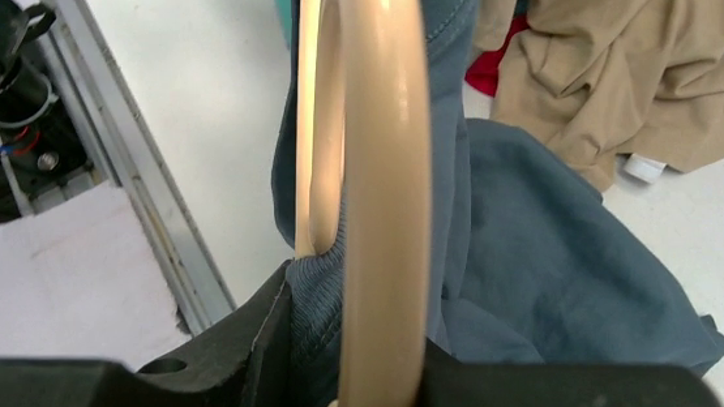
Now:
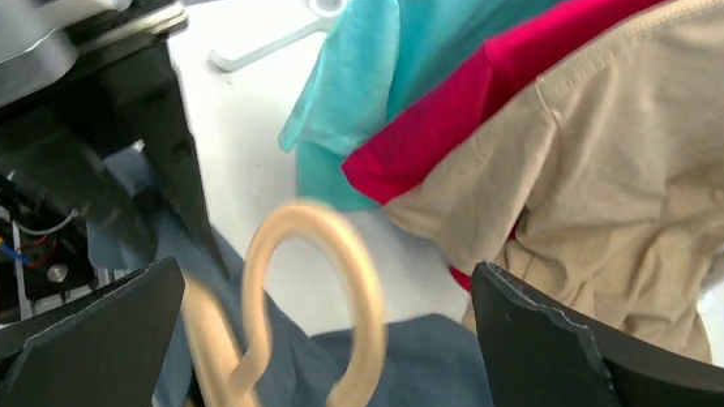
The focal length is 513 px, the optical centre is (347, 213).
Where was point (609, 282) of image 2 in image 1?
[640, 40]
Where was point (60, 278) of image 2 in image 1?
[51, 165]
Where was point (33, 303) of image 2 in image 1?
[30, 196]
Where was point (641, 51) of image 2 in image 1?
out of view
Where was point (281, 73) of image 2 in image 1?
out of view
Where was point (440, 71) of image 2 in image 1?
out of view
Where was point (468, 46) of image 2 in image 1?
out of view
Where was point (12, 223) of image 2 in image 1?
out of view
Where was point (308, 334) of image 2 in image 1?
hidden
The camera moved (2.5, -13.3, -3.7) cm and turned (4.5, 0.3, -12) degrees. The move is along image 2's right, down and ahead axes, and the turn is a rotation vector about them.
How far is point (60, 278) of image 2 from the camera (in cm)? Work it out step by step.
Same point in image 1: (51, 165)
Lens distortion: small
With the camera's turn undone = (51, 165) rotated by (-4.5, -0.3, 12) degrees = (62, 145)
Disparity in y = 145 - 278 = -133 px
Pixels from centre = 145 - 213 = -68 px
Depth = (focal length × move down - pixels from centre × move ahead) / disparity = (513 × (-13.3) - (-68) × (-3.7)) / (-133) = (-6822.9 - 251.6) / (-133) = -7074.5 / (-133) = 53.2 cm
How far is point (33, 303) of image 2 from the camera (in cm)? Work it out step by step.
Same point in image 1: (30, 196)
Lens distortion: small
With the camera's turn undone = (30, 196) rotated by (-4.5, -0.3, 12) degrees = (34, 170)
Disparity in y = 170 - 303 = -133 px
Pixels from centre = 170 - 213 = -43 px
Depth = (focal length × move down - pixels from centre × move ahead) / disparity = (513 × (-13.3) - (-43) × (-3.7)) / (-133) = (-6822.9 - 159.1) / (-133) = -6982 / (-133) = 52.5 cm
